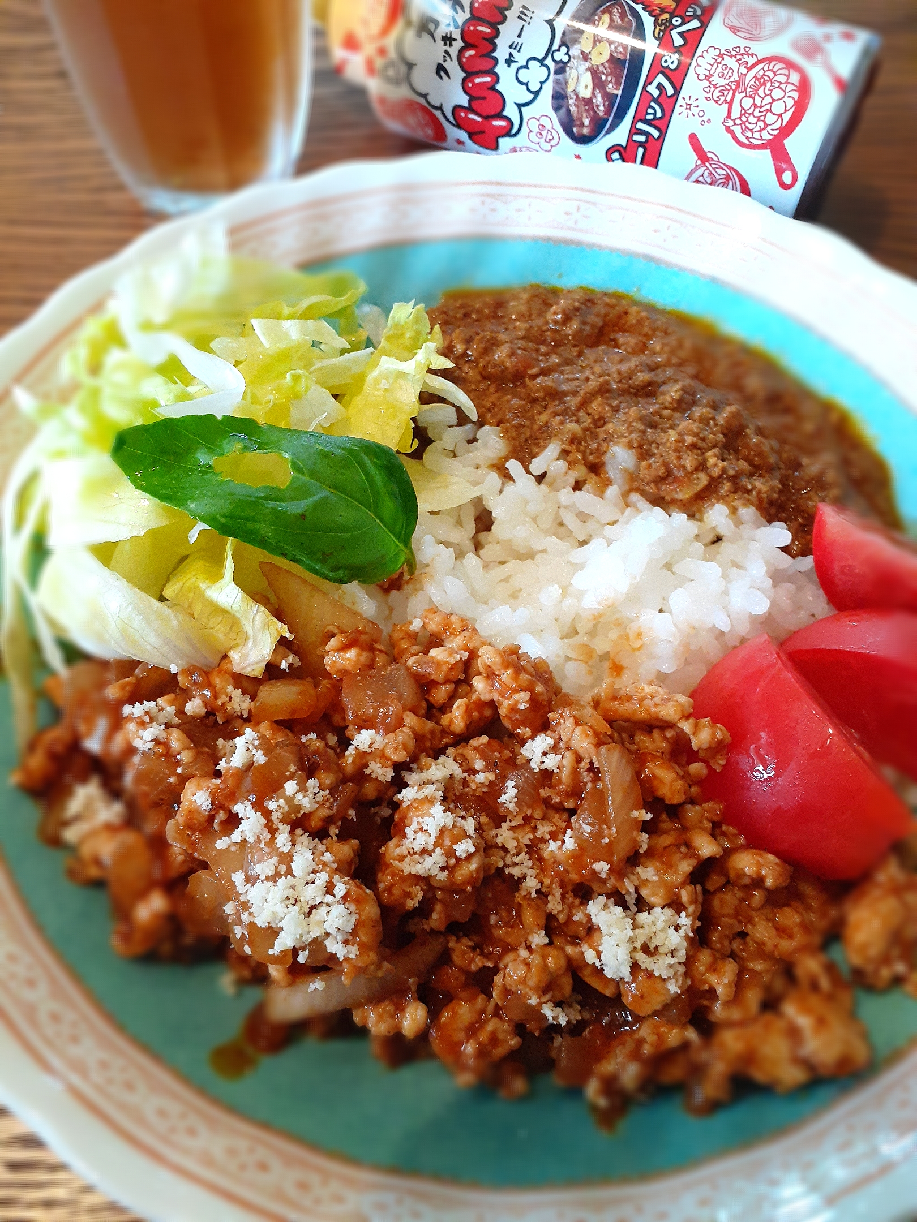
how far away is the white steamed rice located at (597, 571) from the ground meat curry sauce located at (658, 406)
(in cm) 5.2 centimeters
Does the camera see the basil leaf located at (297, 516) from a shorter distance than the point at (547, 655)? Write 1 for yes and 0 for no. 1
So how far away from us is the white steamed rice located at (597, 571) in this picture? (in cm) 30.9 centimeters
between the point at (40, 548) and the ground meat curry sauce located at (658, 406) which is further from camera the ground meat curry sauce located at (658, 406)
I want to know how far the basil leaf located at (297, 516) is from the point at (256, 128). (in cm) 16.1 centimeters
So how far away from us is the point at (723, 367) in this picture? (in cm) 27.6 centimeters
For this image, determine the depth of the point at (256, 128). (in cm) 34.3 centimeters
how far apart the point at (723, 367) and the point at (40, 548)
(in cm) 16.7 centimeters
